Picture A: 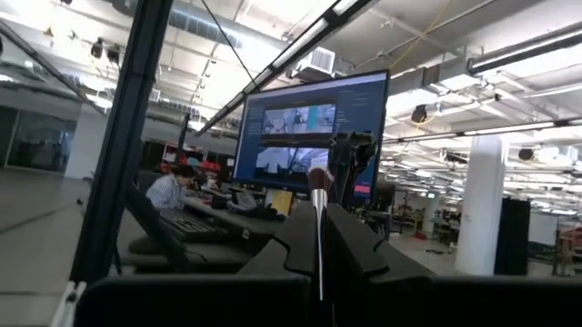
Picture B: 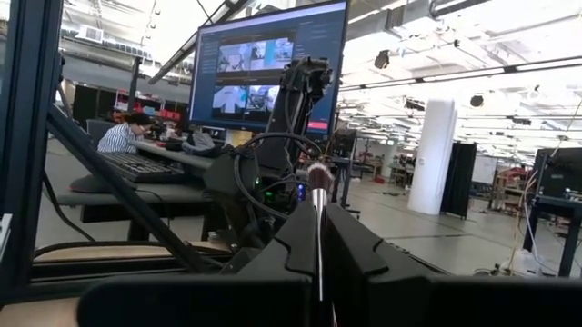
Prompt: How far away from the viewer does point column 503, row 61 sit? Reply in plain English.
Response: Estimated at 4.17 m.

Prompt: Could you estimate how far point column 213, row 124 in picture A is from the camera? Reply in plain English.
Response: 5.16 m, roughly.

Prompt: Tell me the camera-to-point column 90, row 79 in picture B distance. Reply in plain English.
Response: I'd say 4.71 m.

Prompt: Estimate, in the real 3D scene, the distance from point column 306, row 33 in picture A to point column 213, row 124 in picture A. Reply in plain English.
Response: I get 3.15 m.

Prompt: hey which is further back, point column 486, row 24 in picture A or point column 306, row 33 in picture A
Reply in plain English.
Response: Point column 486, row 24 in picture A.

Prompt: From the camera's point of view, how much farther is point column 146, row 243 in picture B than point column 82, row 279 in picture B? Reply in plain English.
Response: Around 0.15 m, I think.

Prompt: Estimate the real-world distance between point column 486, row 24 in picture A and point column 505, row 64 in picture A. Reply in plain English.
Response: Around 0.49 m.

